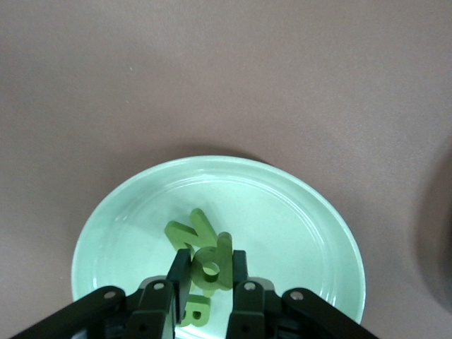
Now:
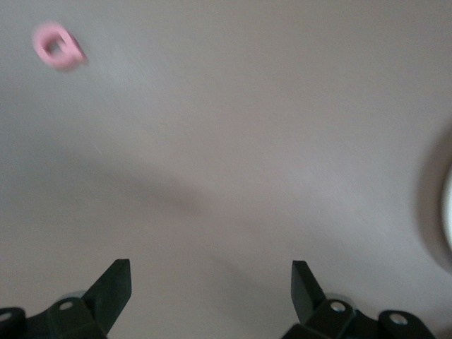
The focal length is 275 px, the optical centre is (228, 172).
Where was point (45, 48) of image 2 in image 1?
out of view
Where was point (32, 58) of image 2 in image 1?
out of view
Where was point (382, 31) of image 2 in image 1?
out of view
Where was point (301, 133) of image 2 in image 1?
out of view
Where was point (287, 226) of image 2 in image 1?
out of view
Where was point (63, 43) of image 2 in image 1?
out of view
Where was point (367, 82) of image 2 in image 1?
out of view
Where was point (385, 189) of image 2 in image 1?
out of view
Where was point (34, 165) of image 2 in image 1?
out of view
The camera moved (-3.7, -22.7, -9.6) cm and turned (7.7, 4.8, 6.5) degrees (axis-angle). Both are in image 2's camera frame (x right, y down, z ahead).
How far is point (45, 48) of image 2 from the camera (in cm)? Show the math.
In image 1: out of view, so can't triangulate
Depth ~ 23.4 cm
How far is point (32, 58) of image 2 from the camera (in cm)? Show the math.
In image 1: out of view, so can't triangulate
Depth ~ 23.9 cm
